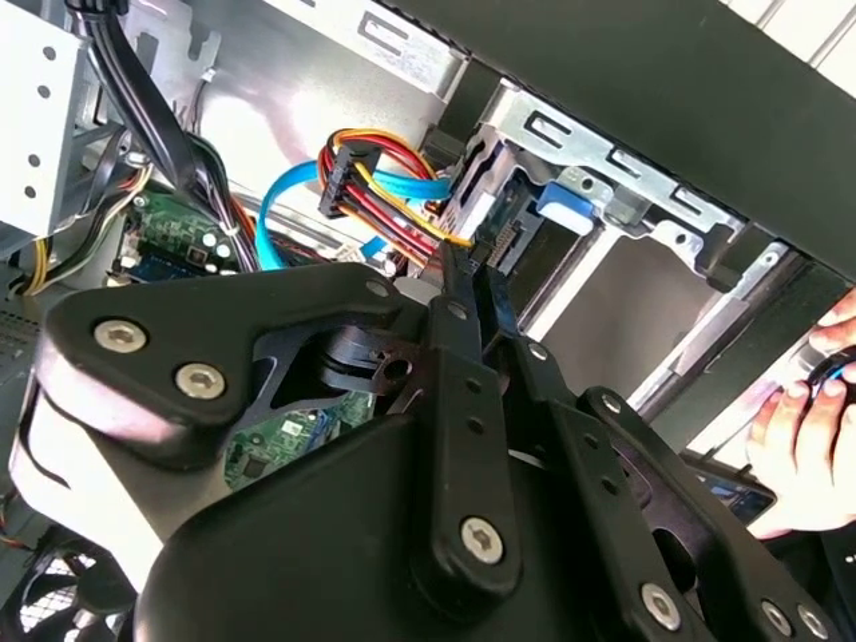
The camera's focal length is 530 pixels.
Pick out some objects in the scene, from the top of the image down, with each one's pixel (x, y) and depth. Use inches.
perforated white metal panel: [40, 84]; 5.4 in
black power connector: [368, 154]; 6.5 in
black cable bundle: [191, 165]; 7.9 in
black cable bundle: [103, 174]; 9.0 in
blue flat cable: [408, 187]; 7.6 in
multicolored wire bundle: [213, 195]; 9.5 in
multicolored wire bundle: [367, 199]; 6.4 in
green circuit board: [181, 232]; 12.4 in
blue flat cable: [372, 248]; 11.0 in
multicolored wire bundle: [26, 286]; 12.4 in
green circuit board: [256, 452]; 16.0 in
black cooling fan: [74, 590]; 13.1 in

